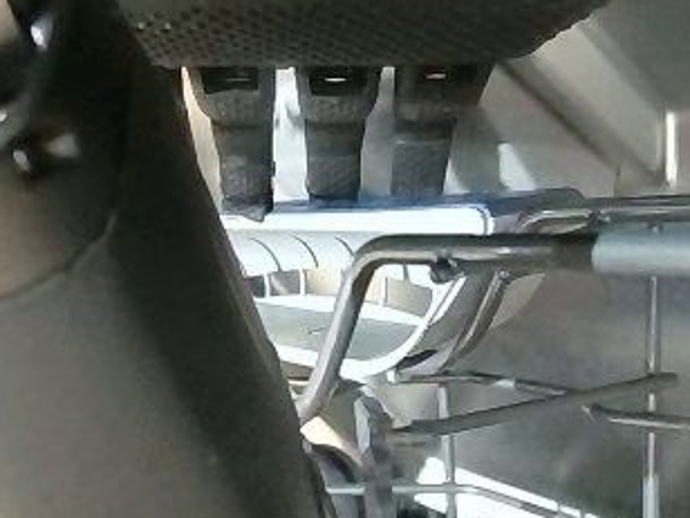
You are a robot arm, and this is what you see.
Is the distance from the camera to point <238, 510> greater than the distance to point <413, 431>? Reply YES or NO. NO.
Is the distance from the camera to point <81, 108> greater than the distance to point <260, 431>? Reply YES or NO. NO.
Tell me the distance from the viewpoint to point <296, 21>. About 0.069 m.
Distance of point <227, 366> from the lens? About 0.067 m.
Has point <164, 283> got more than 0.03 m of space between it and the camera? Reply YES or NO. YES.
